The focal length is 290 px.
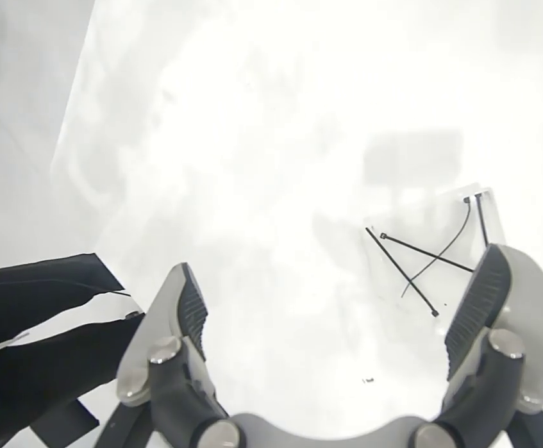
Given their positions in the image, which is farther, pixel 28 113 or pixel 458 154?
pixel 28 113

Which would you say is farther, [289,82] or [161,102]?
[161,102]

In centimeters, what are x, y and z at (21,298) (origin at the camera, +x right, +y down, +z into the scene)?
(-54.8, 17.6, 77.0)

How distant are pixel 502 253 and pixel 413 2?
0.193 m

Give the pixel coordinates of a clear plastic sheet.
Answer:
(452,211)

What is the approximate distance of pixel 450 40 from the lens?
178 millimetres

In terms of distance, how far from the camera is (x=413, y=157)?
201 mm

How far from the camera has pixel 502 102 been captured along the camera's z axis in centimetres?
16.6

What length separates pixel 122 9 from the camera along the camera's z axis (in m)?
0.335

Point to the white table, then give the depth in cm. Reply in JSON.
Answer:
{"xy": [311, 88], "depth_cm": 23.7}

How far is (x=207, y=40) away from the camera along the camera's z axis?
28.5cm

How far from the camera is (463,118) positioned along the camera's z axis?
0.588 feet

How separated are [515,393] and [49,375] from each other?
37.91 inches

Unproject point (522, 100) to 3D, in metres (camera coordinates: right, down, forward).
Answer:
(0.161, -0.080, 0.160)

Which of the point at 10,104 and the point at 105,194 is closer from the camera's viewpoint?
the point at 105,194

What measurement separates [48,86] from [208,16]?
69.94 inches

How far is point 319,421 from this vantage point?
0.942 feet

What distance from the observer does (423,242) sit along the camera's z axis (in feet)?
0.673

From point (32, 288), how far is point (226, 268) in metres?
0.697
